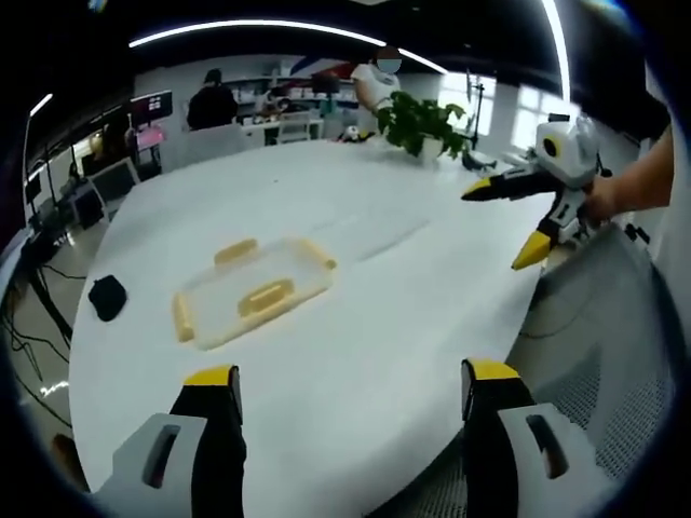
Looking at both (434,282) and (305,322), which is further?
(434,282)

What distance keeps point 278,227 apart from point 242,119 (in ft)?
16.58

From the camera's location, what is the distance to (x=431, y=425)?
0.14m

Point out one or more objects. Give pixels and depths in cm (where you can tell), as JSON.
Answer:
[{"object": "grey mesh chair", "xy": [605, 346]}, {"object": "white table", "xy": [355, 334], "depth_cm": 21.3}, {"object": "potted plant", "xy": [422, 124], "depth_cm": 68.8}, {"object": "clear plastic container", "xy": [254, 295]}]

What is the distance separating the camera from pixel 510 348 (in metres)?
0.20

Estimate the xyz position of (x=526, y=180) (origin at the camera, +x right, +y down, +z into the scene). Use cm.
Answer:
(22.5, -10.1, 21.8)

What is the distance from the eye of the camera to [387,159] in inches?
32.08

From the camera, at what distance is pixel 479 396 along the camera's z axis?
0.07 m

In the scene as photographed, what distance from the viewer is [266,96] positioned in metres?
3.41

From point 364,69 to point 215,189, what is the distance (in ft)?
5.35

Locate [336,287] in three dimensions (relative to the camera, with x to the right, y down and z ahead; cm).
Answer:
(-1.7, 3.2, 26.2)

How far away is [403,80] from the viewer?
4651mm

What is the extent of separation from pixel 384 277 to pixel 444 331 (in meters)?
0.10

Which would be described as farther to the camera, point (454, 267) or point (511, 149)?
point (511, 149)

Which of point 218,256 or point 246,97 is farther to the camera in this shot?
point 246,97

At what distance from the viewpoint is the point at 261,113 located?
11.863 ft

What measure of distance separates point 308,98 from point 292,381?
542.0cm

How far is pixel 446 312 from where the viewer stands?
239 mm
